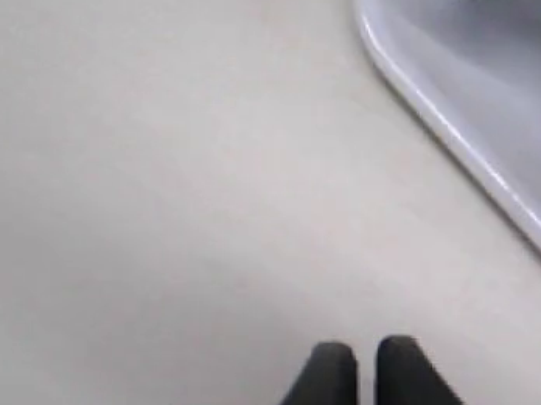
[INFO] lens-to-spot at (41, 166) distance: 21.2 centimetres
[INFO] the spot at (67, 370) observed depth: 20.3 centimetres
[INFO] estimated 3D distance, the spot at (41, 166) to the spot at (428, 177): 10.3 centimetres
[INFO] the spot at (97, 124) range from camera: 21.1 centimetres
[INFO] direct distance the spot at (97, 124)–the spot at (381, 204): 7.9 centimetres
